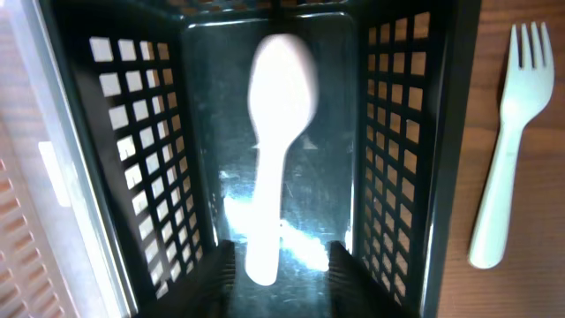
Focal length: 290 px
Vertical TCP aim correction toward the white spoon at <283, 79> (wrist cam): up
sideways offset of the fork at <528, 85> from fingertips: 13.9 cm right
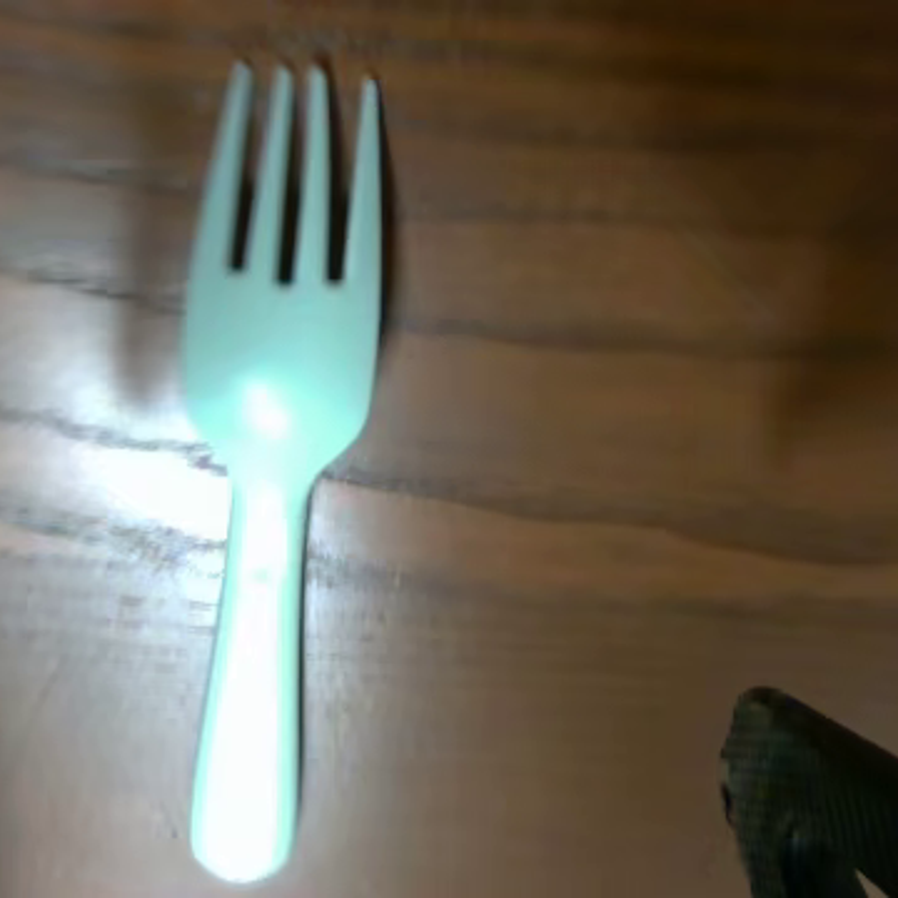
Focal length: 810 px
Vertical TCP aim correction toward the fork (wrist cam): up
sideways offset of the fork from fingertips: 0.7 cm left
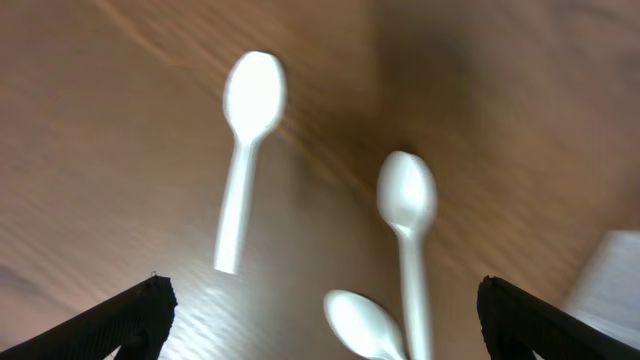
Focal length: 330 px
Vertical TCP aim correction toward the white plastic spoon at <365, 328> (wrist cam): down
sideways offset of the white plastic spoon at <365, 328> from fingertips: 3.5 cm right
